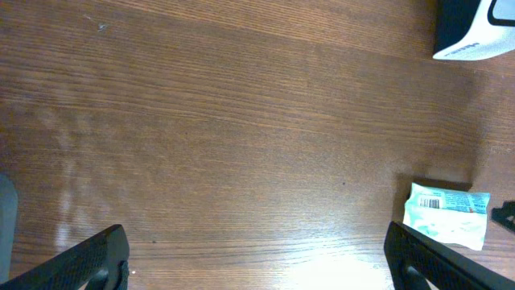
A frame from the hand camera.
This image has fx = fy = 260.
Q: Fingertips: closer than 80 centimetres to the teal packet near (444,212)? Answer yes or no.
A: yes
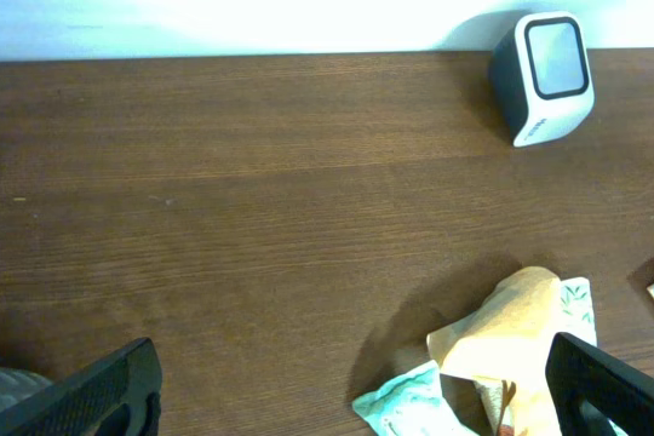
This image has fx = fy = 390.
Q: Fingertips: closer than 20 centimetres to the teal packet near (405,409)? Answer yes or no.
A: no
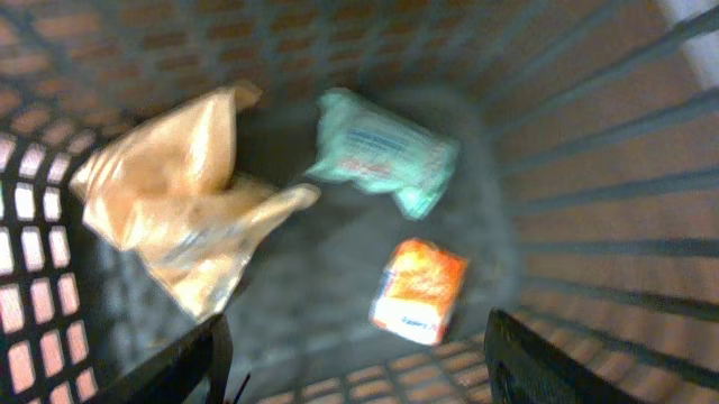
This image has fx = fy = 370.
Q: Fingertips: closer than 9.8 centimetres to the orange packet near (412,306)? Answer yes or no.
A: no
